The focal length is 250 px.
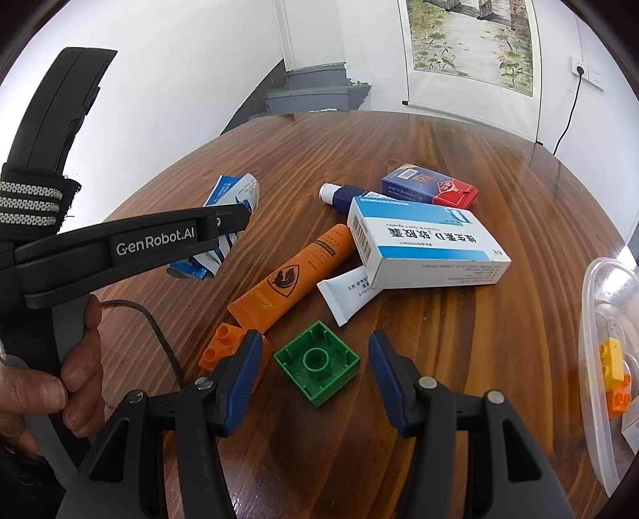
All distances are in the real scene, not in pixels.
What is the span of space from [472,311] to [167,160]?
6.165 ft

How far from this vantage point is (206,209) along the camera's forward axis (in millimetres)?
90

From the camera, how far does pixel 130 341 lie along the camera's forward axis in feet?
0.515

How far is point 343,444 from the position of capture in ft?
0.328

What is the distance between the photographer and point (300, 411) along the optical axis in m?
0.115

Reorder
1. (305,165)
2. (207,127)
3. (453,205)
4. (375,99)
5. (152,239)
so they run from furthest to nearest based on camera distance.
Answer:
(207,127) > (375,99) > (305,165) > (453,205) > (152,239)

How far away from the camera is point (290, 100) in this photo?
4.855 feet

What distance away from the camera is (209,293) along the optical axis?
18.3 cm

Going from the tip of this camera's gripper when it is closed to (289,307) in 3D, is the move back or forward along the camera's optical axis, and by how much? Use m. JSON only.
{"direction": "forward", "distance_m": 0.023}

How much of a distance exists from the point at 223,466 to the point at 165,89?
1.862 m

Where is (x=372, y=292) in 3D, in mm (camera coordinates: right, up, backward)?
(36, -12, -149)

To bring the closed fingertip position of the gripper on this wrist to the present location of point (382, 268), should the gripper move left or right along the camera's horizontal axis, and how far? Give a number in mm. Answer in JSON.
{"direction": "right", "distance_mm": 33}

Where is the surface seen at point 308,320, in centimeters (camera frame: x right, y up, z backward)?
(-0.4, -3.0, -15.4)

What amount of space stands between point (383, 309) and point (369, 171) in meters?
0.206

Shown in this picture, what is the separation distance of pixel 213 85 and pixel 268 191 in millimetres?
1729

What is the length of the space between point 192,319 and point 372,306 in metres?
0.130

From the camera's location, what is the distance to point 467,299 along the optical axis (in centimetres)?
14.5

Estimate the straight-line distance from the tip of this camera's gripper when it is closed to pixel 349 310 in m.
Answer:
0.028

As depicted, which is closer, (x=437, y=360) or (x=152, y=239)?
(x=152, y=239)

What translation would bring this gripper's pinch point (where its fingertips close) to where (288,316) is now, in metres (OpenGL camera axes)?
(-0.018, 0.008, -0.029)

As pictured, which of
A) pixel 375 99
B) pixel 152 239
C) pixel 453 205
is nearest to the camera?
pixel 152 239

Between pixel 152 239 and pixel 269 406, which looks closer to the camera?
pixel 152 239

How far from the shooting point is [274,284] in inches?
6.21

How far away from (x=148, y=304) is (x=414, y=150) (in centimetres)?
41.2

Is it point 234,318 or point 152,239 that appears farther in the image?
point 234,318

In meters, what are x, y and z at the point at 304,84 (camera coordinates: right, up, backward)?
(-0.087, 1.528, -1.568)

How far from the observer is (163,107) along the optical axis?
1.119m
